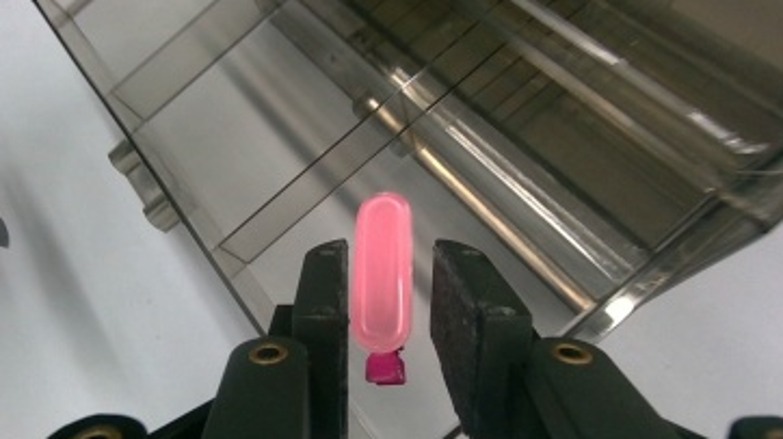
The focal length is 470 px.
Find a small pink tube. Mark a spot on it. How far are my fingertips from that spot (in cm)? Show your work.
Where the fingertips would meet: pixel (391, 282), depth ≈ 11.2 cm
Small pink tube: pixel (381, 271), depth ≈ 9.8 cm
Forward = object depth − fingertip depth = 9.8 − 11.2 = -1.4 cm
Right of the fingertips ≈ -0.3 cm
Down from the fingertips ≈ -0.3 cm
Total distance = √(forward² + right² + down²) = √((-1.4)² + (-0.3)² + (-0.3)²) = 1.5 cm
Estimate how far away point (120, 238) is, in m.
0.235
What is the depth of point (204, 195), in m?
0.233
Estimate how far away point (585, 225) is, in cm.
18.8
